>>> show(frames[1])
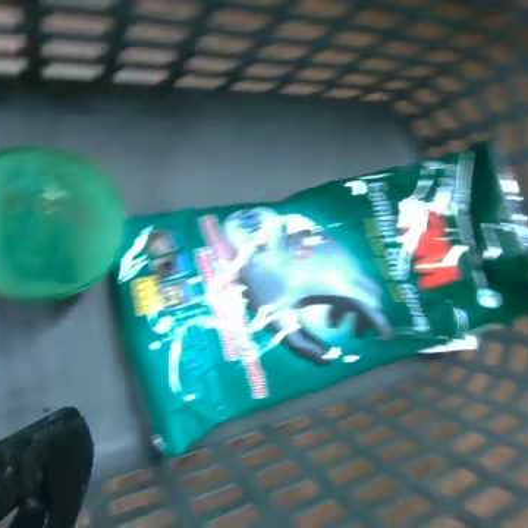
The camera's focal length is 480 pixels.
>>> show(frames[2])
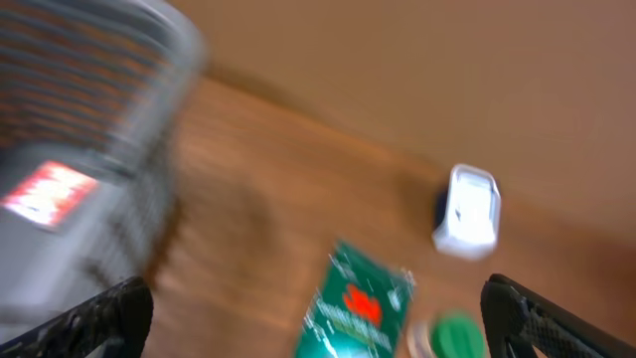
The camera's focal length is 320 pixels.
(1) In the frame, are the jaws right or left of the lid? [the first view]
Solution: Right.
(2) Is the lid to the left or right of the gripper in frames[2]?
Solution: Right.
